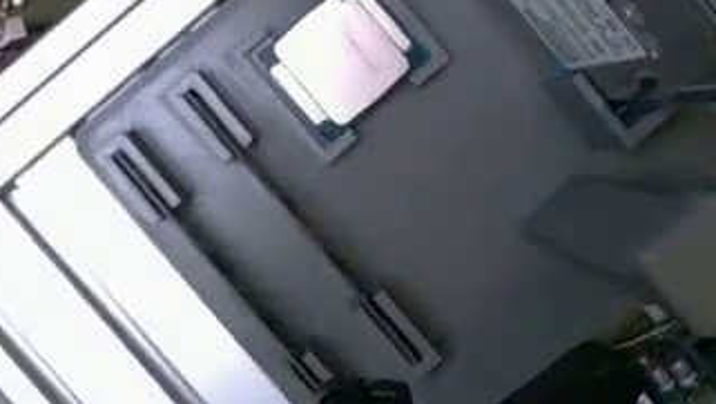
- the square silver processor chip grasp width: 5 cm
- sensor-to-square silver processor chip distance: 34 cm
